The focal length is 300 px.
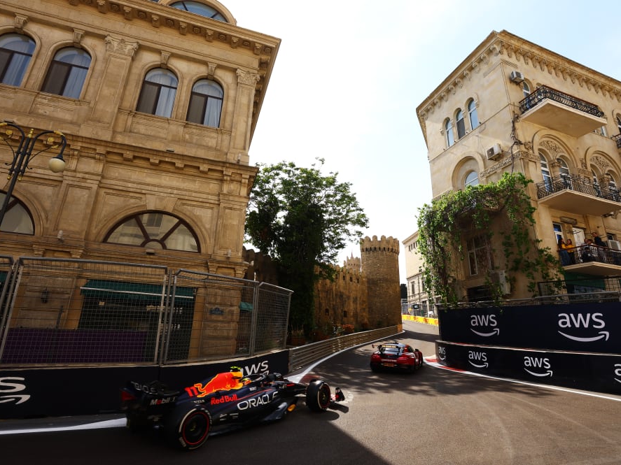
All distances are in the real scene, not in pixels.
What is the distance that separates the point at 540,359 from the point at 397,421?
6.61 metres

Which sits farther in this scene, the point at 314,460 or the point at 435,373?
the point at 435,373

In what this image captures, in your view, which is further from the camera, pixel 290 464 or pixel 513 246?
pixel 513 246

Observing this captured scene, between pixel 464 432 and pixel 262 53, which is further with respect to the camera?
pixel 262 53

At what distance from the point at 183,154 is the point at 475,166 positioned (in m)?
15.3

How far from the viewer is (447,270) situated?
14.9 m

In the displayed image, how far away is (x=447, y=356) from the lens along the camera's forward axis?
12.3 m

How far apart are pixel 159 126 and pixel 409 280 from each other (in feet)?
209

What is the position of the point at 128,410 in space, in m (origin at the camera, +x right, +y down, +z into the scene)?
(-2.42, 2.38, 4.02)

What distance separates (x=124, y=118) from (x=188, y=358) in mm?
9427

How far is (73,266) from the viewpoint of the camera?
8.27m

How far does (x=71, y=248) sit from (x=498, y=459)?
1096 cm

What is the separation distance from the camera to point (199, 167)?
35.3 feet

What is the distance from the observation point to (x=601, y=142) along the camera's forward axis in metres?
17.7

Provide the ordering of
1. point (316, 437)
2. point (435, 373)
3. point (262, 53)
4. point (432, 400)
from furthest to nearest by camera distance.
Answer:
point (262, 53) > point (435, 373) > point (432, 400) > point (316, 437)

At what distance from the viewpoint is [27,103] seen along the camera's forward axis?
398 inches

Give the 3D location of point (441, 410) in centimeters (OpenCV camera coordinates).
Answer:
(262, 356, 604)

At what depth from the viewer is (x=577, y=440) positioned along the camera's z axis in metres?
4.44

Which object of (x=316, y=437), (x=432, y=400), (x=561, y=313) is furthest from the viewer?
(x=561, y=313)

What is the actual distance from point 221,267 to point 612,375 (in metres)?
11.3

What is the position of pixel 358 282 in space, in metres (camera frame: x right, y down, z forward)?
(5.13, 5.46, 32.62)

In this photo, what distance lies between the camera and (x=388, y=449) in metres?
4.08

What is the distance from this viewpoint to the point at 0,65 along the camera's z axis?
1059 cm
